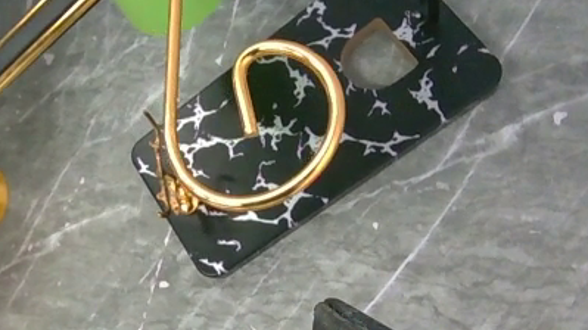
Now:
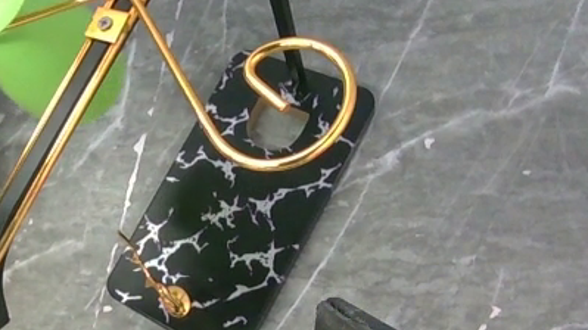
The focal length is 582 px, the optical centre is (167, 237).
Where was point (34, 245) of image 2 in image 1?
[86, 207]
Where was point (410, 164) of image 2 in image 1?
[532, 143]
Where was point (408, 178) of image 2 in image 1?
[528, 161]
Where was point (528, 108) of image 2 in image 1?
out of view
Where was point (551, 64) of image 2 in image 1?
out of view
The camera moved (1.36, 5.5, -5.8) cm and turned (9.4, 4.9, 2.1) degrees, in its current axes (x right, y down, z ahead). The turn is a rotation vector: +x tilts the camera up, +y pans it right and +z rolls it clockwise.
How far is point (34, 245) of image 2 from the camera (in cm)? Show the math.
Match in image 1: (86, 207)
Lens distortion: small
Without the rotation = (86, 207) rotated by (-9.4, -4.9, -2.1) degrees = (35, 307)
Parallax in y = 307 - 245 = 62 px
Pixels from centre = 307 - 237 = 70 px
Depth = (focal length * move down - pixels from centre * move ahead) / parallax = (582 * 5.5 - 70 * (-5.8)) / 62 = (3201 - (-406)) / 62 = 3607 / 62 = 58.2 cm
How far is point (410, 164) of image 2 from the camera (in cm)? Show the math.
Match in image 1: (532, 143)
Lens distortion: small
Without the rotation = (532, 143) rotated by (-9.4, -4.9, -2.1) degrees = (460, 230)
Parallax in y = 230 - 164 = 66 px
Pixels from centre = 230 - 237 = -7 px
Depth = (focal length * move down - pixels from centre * move ahead) / parallax = (582 * 5.5 - (-7) * (-5.8)) / 66 = (3201 - 40.6) / 66 = 3160.4 / 66 = 47.9 cm
